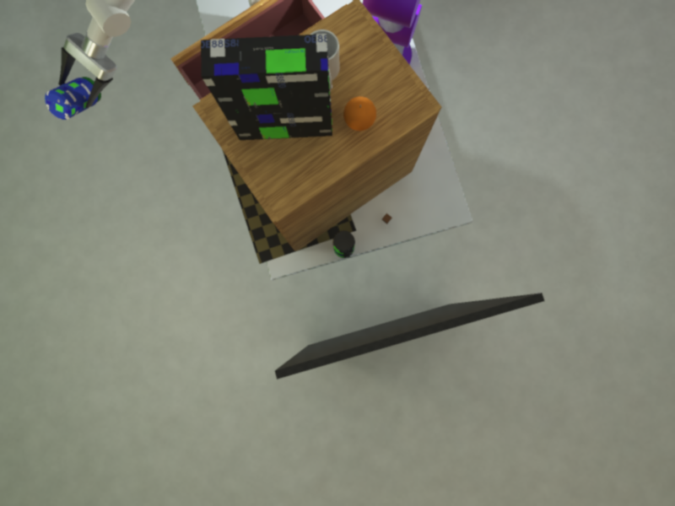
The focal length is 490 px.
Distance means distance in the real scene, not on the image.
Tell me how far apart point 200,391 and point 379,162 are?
1437 mm

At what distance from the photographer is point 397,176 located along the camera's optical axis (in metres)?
1.38

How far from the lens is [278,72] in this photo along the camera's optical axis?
0.74m

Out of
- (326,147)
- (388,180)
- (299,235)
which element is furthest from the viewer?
(388,180)

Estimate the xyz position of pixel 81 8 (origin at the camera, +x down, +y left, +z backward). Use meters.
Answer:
(-1.159, 1.211, -2.319)

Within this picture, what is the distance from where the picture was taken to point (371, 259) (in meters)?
2.14

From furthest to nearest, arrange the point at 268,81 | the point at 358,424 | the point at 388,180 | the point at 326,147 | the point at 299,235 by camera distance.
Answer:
the point at 358,424, the point at 388,180, the point at 299,235, the point at 326,147, the point at 268,81

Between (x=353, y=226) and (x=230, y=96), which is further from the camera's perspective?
(x=353, y=226)

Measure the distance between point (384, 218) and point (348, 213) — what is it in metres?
0.10

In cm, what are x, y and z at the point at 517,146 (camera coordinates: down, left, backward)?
(-47.8, -80.7, -219.9)

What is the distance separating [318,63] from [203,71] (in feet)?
0.57

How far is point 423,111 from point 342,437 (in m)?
1.49

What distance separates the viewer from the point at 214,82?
0.77 m

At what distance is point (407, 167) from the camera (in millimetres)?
1352

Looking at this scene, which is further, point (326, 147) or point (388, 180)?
point (388, 180)

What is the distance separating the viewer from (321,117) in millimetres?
918

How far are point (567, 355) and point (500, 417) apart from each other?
0.39m

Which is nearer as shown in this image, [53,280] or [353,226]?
[353,226]

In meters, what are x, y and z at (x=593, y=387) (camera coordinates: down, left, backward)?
(0.565, -1.075, -2.059)

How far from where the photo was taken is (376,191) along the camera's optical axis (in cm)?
138.5

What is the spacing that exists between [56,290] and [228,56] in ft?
5.97

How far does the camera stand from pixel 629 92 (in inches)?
87.51

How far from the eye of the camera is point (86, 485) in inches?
80.33
